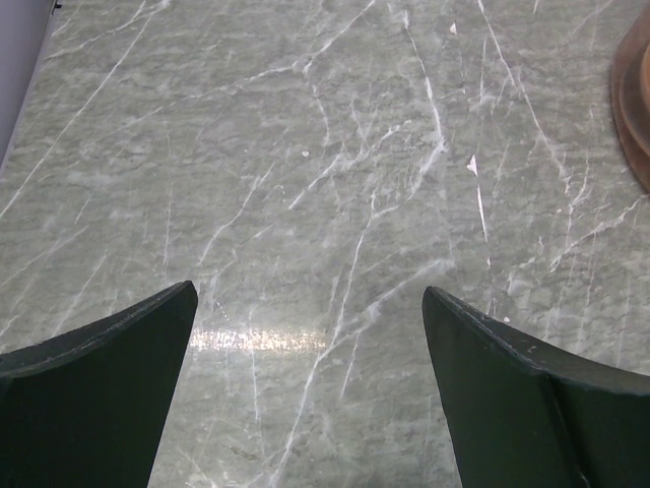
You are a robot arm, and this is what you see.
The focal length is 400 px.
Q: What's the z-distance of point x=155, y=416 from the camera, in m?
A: 0.12
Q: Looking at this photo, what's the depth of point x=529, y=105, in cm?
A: 44
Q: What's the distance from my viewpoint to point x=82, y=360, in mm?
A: 82
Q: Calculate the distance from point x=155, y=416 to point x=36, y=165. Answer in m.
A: 0.43
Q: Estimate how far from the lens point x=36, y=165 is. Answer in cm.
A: 42
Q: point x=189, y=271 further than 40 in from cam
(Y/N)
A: N
